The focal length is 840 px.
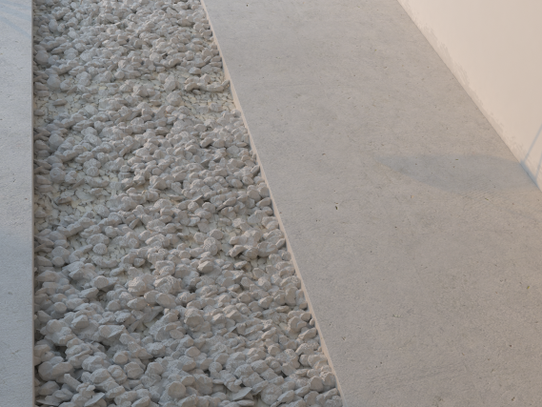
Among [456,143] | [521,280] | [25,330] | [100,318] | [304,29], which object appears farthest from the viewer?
[304,29]

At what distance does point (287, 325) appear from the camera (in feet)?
8.53

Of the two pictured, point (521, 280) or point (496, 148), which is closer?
point (521, 280)

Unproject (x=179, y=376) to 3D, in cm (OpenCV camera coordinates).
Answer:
(-25, 47, 230)

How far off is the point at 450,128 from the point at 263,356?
62.4 inches

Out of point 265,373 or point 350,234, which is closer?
point 265,373

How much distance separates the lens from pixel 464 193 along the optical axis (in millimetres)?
3209

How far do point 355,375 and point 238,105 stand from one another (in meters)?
1.52

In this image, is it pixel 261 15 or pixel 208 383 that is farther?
pixel 261 15

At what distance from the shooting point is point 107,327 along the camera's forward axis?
2.42m

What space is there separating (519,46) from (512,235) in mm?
855

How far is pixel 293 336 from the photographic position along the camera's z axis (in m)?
2.56

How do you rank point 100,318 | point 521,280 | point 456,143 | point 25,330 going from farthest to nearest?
point 456,143
point 521,280
point 100,318
point 25,330

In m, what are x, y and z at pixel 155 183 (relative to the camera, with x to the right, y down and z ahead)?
(-0.42, -0.07, 3.05)

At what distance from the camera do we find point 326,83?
3.77 m

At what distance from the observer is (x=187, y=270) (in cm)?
269

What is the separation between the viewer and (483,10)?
3.69 m

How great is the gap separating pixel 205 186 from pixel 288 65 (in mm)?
1031

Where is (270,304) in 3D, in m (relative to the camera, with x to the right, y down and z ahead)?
(0.00, 0.32, 2.63)

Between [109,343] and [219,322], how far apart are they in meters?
0.33

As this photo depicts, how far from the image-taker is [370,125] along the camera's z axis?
352 cm

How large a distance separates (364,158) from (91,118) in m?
1.09

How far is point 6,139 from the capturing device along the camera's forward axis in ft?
9.90
